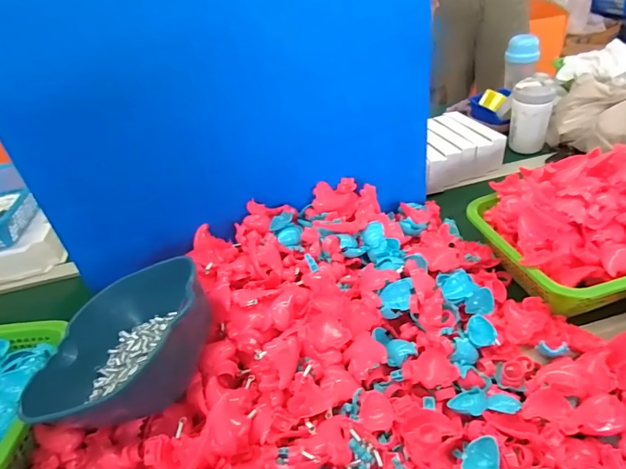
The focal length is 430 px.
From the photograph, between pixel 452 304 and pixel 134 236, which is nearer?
pixel 452 304

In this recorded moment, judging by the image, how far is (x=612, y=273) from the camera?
549mm

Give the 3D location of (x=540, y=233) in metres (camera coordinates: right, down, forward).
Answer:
(0.341, -0.002, 0.609)

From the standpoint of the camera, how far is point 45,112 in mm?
616

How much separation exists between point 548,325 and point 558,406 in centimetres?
12.9

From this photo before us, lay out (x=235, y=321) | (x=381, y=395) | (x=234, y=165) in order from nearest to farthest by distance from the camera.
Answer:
(x=381, y=395)
(x=235, y=321)
(x=234, y=165)

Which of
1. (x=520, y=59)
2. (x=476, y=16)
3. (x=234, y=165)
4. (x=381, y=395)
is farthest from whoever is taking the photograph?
(x=476, y=16)

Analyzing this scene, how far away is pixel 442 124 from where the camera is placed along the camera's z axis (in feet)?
3.22

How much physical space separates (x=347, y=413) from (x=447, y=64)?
1.60 meters

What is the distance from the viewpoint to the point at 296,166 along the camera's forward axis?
30.25 inches

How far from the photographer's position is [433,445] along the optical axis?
0.46 metres

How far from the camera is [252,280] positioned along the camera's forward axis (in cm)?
64.1

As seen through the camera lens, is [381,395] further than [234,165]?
No

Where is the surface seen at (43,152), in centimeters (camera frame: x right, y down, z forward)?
(-37.5, -11.6, 63.0)

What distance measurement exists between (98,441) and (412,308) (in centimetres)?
41.5

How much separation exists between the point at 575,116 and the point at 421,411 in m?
0.78

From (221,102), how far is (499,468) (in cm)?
66.0

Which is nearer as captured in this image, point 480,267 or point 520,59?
point 480,267

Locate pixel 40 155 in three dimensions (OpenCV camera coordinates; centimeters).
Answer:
(-37.8, -11.1, 62.8)

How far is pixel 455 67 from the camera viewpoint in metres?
1.71

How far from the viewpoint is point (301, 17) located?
663 millimetres

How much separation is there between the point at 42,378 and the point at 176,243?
0.906 feet

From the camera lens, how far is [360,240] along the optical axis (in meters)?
0.67
